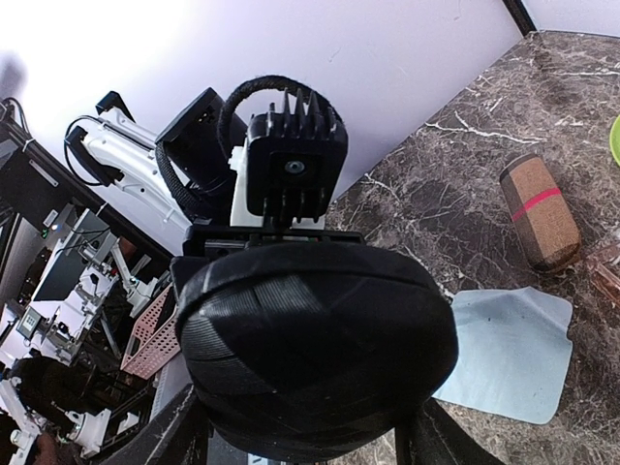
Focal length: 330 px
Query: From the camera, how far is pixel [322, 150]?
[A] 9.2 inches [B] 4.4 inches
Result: [B] 4.4 inches
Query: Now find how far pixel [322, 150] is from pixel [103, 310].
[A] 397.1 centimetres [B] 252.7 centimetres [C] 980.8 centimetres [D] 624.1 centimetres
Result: [A] 397.1 centimetres
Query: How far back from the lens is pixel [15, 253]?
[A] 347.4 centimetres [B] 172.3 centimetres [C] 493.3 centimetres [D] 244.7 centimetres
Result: [A] 347.4 centimetres
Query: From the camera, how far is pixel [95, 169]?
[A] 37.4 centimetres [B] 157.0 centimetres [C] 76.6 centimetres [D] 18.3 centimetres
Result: [A] 37.4 centimetres
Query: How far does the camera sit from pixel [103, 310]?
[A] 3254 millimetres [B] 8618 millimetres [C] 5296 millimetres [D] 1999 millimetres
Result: [A] 3254 millimetres
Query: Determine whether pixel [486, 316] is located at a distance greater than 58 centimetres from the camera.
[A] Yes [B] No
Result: [B] No
